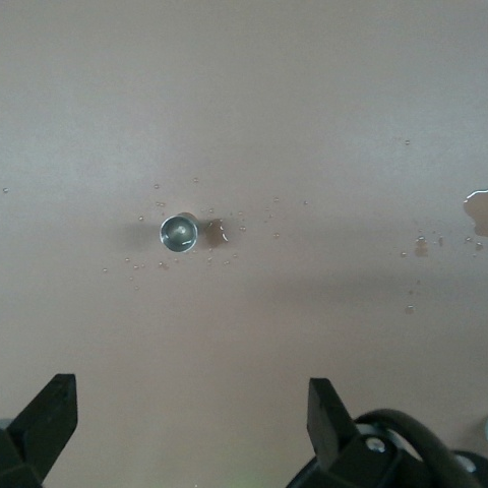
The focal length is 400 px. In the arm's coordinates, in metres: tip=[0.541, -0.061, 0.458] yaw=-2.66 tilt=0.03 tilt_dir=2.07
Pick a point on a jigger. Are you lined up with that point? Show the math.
Jigger: pixel (179, 234)
Where the gripper would land: (211, 254)
Error right in the picture ≈ -0.038 m
Error up in the picture ≈ 0.041 m
Picture right, in the arm's axes = (cos(yaw), sin(yaw)) = (cos(-2.66), sin(-2.66)) = (-0.886, -0.463)
Picture up, in the arm's axes = (-sin(yaw), cos(yaw)) = (0.463, -0.886)
Move = error right × picture right + error up × picture up = -0.038 × (-0.886, -0.463) + 0.041 × (0.463, -0.886) = (0.053, -0.019) m
Target = tip + move = (0.541, -0.061) + (0.053, -0.019) = (0.594, -0.080) m
Length of the move = √(0.053² + (-0.019)²) = 0.056 m
Lined up (within 0.02 m)? 0.056 ≥ 0.02, so no
